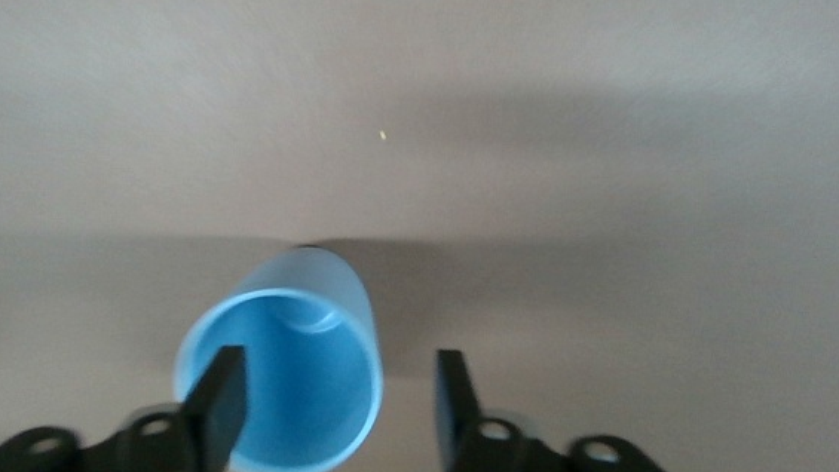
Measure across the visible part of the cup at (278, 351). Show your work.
Actual span ≈ 7.6 cm
Edge pixels: (232, 292), (355, 449)
Span in pixels = sqrt((355 - 232)^2 + (449 - 292)^2) = 199 px
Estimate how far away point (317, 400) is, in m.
0.27
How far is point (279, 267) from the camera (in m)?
0.26
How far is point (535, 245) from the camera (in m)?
0.31
